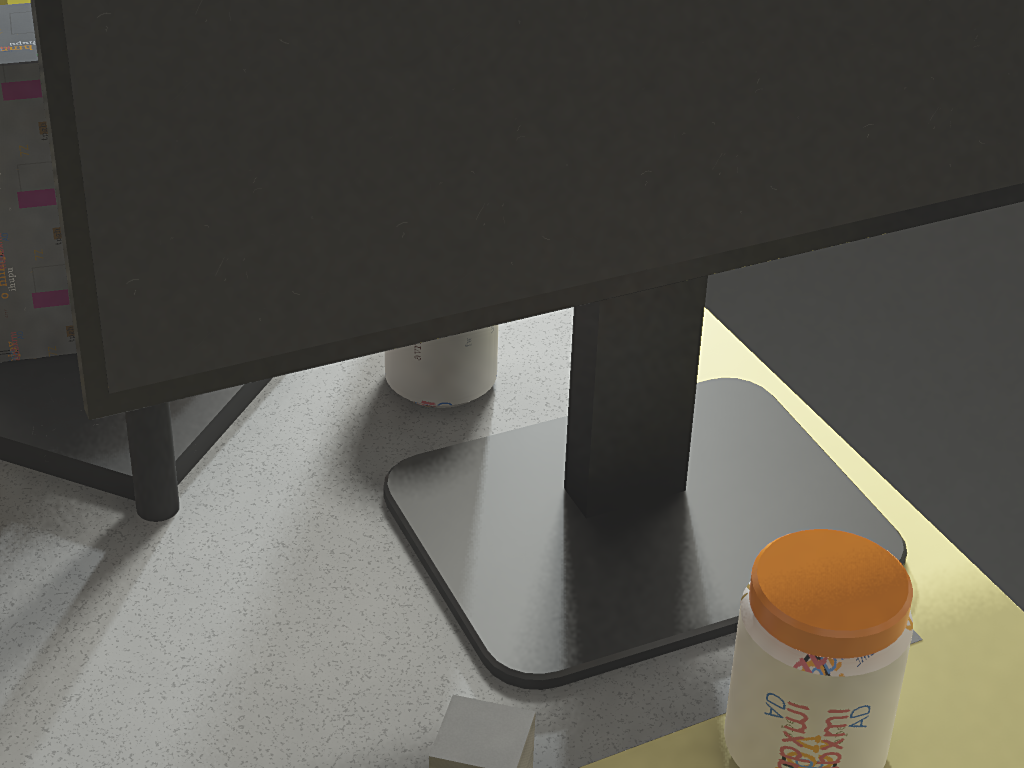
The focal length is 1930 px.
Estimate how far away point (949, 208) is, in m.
0.906
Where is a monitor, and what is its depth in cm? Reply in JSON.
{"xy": [509, 206], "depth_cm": 79.5}
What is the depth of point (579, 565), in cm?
90.7
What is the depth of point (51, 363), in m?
1.016
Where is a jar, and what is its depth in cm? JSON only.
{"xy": [819, 654], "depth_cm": 75.5}
